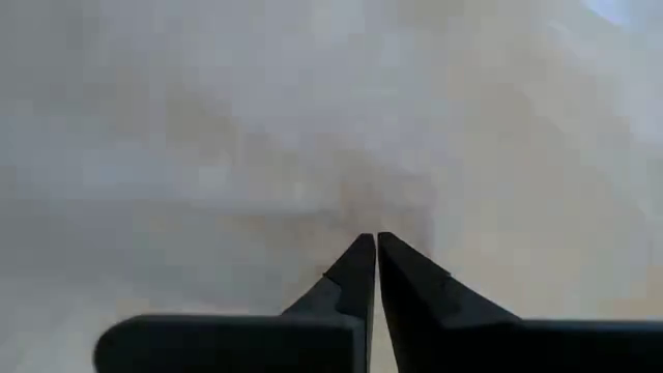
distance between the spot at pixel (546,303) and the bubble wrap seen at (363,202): 3.5 in
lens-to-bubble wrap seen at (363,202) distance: 4.9 in
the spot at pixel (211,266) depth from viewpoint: 4.9 in
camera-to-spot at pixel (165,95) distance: 4.4 in
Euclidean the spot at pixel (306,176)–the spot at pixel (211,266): 1.9 in
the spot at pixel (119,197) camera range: 4.6 in
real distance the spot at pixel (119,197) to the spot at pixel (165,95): 1.5 in
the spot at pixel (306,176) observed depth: 4.8 in
